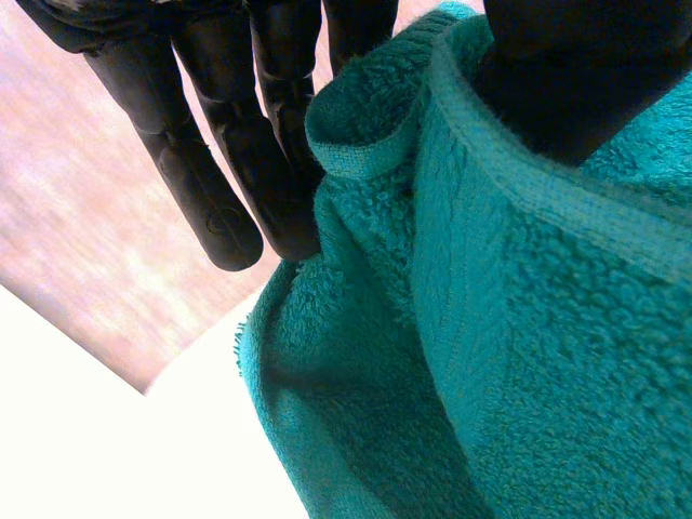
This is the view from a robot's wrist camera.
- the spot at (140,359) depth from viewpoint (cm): 68.2
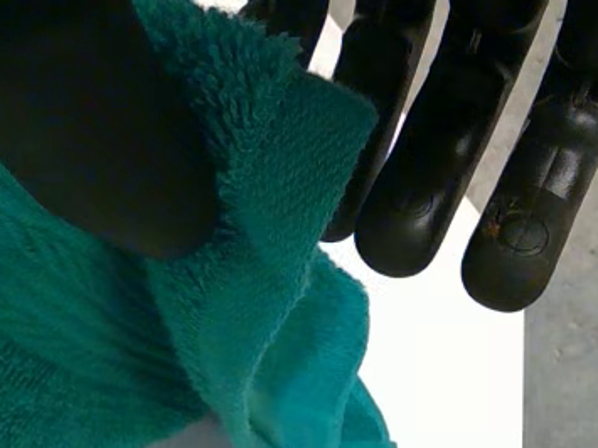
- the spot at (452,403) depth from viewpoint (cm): 37.8
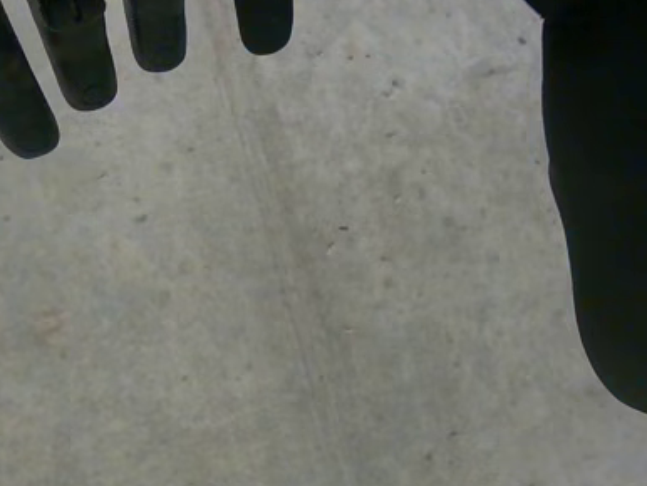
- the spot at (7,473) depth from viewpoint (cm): 60.3
